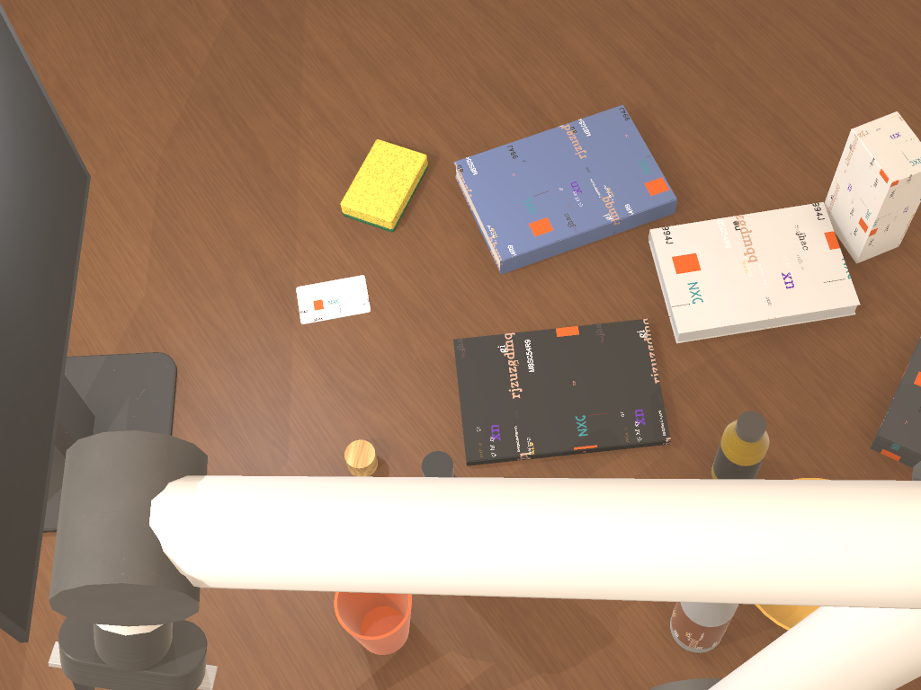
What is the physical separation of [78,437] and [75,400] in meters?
0.04

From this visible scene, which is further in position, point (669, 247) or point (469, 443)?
point (669, 247)

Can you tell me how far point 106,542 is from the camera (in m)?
0.75

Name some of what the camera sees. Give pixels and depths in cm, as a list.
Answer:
- cup (375,619): 133.3 cm
- monitor (41,332): 127.2 cm

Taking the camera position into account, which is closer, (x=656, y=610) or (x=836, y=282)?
(x=656, y=610)

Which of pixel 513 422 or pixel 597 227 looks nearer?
pixel 513 422

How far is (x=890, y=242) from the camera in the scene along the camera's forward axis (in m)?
1.50

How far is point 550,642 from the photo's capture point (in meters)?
1.32

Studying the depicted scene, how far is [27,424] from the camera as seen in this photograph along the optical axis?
48.06 inches

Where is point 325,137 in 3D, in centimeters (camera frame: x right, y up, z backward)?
(-17.8, 27.3, -164.6)

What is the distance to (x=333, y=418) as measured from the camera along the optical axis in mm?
1452

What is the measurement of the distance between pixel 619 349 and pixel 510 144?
31.5 centimetres

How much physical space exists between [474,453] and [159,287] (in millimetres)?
456

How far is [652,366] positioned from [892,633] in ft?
2.35

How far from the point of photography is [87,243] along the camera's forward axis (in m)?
1.58

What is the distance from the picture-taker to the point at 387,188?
61.80 inches

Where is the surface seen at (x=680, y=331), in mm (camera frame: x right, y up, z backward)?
(256, 15, -1456)

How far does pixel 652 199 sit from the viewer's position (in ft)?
5.04
